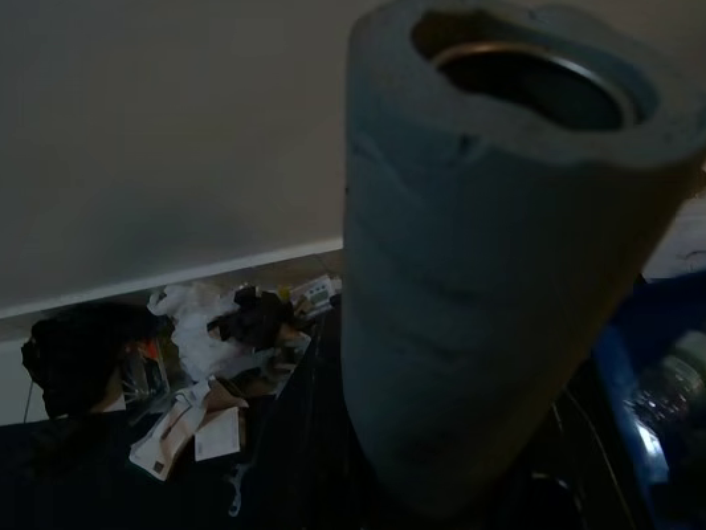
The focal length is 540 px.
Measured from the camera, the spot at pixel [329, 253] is 70 cm away.
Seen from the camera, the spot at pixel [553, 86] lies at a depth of 6 cm.
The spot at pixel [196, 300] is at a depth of 75 cm.
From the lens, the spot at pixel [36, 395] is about 84 cm away.
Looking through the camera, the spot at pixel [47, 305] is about 80 cm away.
